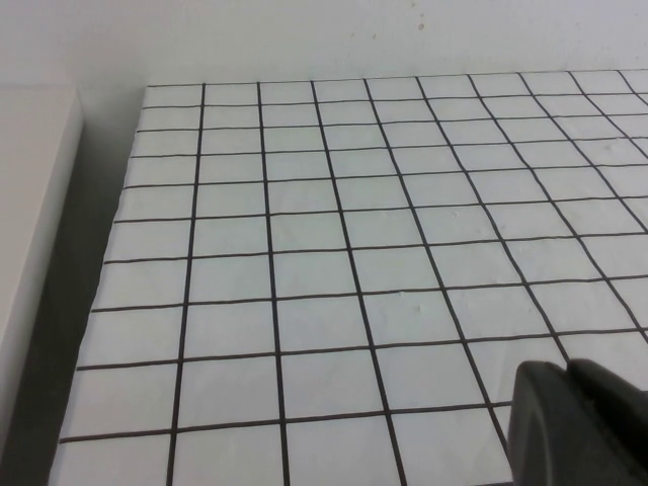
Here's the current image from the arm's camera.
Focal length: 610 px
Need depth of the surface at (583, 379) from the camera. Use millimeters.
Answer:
101 mm
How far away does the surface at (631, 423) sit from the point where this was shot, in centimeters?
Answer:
8.8 cm
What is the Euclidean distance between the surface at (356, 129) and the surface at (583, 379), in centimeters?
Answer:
46.6 cm
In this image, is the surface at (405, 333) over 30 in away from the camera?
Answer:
no
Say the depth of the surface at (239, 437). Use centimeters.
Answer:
30.3 cm
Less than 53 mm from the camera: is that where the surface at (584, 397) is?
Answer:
no
